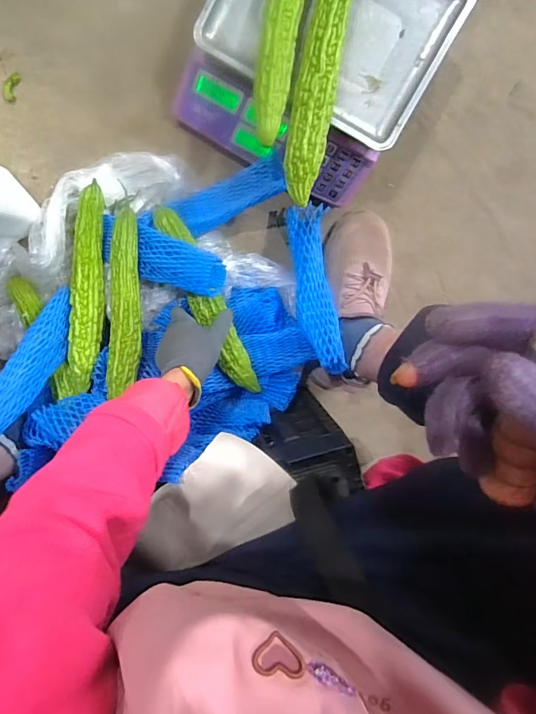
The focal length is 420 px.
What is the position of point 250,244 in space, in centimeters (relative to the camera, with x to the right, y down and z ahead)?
(-3.4, -17.3, 62.8)

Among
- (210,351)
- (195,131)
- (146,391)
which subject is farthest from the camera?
(195,131)

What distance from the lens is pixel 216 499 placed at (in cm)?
47.3

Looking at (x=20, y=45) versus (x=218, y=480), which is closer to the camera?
(x=218, y=480)

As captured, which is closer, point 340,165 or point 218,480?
point 218,480

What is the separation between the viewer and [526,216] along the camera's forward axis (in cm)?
64.4

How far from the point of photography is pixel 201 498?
470 millimetres

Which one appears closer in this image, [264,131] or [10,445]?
[264,131]

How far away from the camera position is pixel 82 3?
52.1 cm

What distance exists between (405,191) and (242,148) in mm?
249

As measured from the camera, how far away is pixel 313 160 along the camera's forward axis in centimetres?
47.0

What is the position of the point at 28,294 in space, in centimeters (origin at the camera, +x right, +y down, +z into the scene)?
(-35.4, -9.3, 56.2)

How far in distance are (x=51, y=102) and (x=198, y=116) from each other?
0.21 metres

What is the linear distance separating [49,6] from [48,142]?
0.18 metres

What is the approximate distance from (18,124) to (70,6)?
6.96 inches

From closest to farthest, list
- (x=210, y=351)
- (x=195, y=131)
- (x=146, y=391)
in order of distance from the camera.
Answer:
(x=146, y=391), (x=210, y=351), (x=195, y=131)

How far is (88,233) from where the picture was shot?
0.54 meters

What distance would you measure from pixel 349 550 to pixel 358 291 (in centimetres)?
32.8

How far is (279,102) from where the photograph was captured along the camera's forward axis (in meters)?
0.45

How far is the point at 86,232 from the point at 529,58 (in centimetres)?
64.7

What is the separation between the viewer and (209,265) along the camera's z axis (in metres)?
0.52

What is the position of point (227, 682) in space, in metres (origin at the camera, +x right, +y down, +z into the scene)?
(-0.023, 0.156, 0.215)

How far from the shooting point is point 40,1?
1.674 feet
